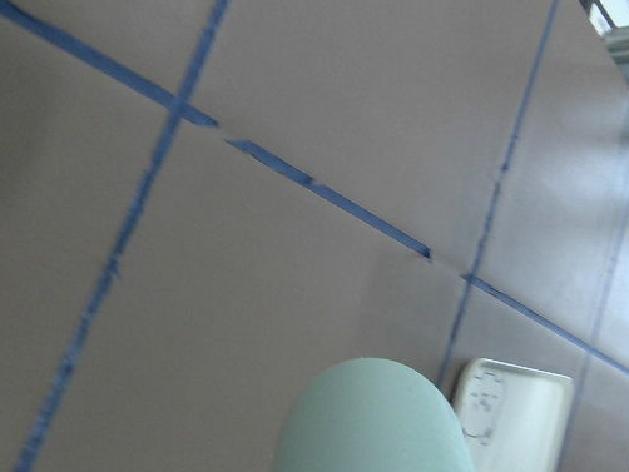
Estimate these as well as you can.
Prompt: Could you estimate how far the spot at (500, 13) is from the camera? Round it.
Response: 63 cm

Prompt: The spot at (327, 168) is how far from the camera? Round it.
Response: 47 cm

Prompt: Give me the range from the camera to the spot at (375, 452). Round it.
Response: 14 cm

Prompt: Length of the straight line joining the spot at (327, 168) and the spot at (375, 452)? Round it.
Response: 35 cm

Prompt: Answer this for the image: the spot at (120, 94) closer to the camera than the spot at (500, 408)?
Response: Yep

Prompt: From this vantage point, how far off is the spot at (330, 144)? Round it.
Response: 47 cm

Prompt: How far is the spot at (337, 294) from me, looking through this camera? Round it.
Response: 50 cm

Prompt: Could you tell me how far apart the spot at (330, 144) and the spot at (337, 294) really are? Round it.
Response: 13 cm

